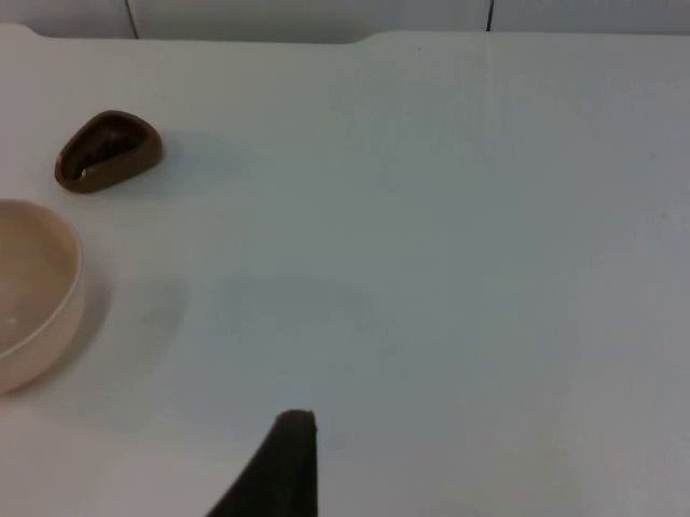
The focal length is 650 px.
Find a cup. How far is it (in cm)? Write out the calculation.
Pixel: (108, 151)
Edge pixels: (55, 175), (152, 127)
Size in pixels = √((152 - 55)² + (175 - 127)²) = 108 px
Real size ≈ 9.1 cm
Distance = focal length × real size / size in pixels = 650 × 9.1 / 108 = 54.8 cm
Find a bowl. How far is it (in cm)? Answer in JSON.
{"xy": [32, 292], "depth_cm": 49.6}
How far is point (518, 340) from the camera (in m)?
0.455
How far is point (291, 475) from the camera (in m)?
0.092
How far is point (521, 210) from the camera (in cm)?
53.8
